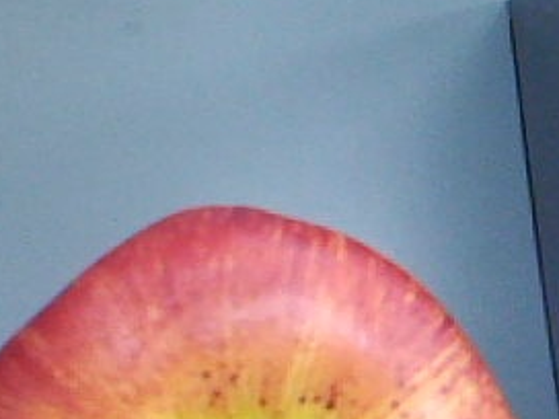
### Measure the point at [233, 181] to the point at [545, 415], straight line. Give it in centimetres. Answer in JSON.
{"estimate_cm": 50}

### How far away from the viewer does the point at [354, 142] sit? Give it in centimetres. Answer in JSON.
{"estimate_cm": 140}

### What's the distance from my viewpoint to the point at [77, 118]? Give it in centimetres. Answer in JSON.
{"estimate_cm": 140}

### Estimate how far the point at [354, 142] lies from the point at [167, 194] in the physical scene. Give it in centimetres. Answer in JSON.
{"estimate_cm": 27}

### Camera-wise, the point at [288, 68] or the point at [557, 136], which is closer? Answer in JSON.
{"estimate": "point at [557, 136]"}

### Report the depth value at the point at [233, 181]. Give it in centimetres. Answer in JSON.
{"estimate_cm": 136}

